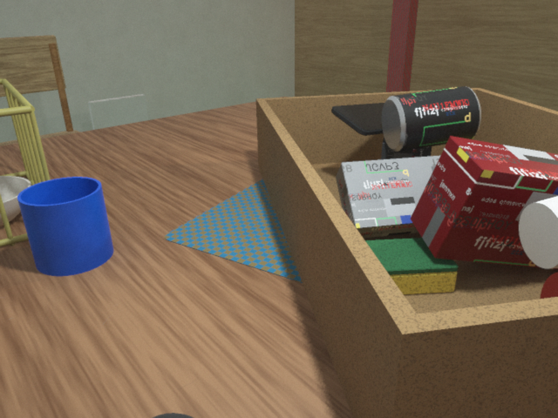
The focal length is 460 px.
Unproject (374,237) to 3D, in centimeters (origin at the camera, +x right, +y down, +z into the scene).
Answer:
(11.6, 3.4, 55.9)

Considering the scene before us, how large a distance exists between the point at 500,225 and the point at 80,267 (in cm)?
43.0

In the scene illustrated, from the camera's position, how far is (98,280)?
0.486 metres

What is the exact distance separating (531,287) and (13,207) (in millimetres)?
611

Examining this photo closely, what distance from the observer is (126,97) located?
270.4 centimetres

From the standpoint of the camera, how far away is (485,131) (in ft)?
2.585

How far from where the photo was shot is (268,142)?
2.142 feet

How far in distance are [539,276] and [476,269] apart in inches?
2.39

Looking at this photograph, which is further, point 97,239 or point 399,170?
point 399,170

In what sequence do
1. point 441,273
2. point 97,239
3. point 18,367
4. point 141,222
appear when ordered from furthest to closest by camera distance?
point 141,222 → point 97,239 → point 441,273 → point 18,367

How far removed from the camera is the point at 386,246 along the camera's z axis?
0.475m

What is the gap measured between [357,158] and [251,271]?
1.297 ft

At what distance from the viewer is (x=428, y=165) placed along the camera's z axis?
1.863 ft

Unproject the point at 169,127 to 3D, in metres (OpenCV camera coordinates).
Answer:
(-0.257, -0.191, 1.079)

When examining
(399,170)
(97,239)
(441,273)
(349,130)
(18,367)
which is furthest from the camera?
(349,130)

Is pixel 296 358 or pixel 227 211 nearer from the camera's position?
pixel 296 358

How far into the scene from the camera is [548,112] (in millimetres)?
638

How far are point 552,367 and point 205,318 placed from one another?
0.919 ft

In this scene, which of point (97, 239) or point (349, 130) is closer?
point (97, 239)

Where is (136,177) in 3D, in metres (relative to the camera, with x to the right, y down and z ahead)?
(-0.240, -0.054, 0.774)

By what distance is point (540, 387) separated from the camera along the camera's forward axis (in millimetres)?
254

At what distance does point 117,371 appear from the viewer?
36.6cm

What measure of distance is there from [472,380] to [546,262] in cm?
15.4
